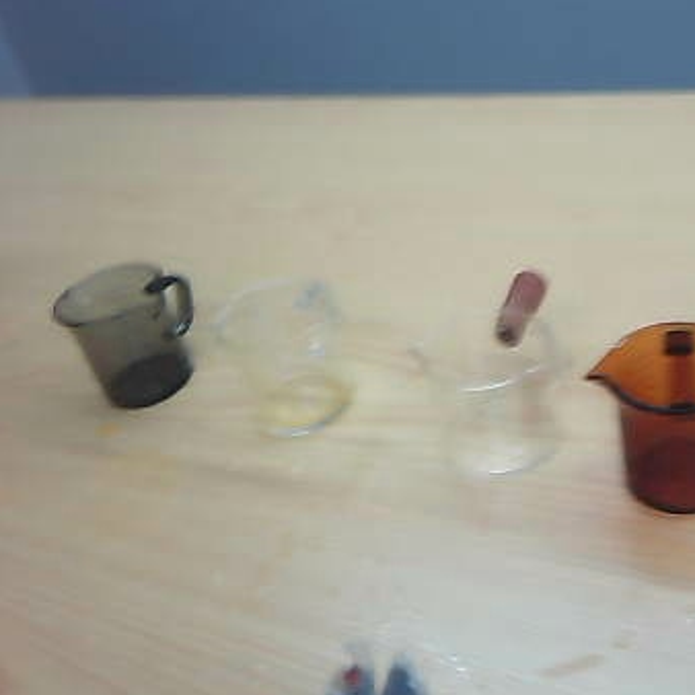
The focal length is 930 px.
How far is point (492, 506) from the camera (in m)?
0.415
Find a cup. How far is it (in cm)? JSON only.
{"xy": [120, 317], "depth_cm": 49.3}
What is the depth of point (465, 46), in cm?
207.9
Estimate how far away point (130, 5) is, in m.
2.431
